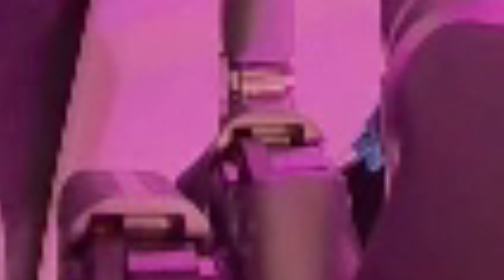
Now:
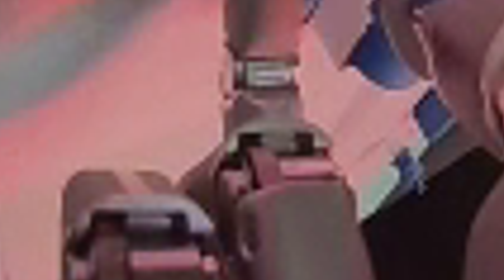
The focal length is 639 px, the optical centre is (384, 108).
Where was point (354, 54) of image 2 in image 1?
out of view
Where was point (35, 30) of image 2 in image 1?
out of view
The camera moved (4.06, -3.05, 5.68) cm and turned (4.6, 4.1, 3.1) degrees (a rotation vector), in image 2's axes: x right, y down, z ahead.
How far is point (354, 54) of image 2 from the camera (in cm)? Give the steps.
Same point in image 1: out of view, so can't triangulate
Depth ≈ 17.3 cm
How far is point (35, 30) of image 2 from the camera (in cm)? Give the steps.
Same point in image 1: out of view, so can't triangulate
Depth ≈ 11.2 cm
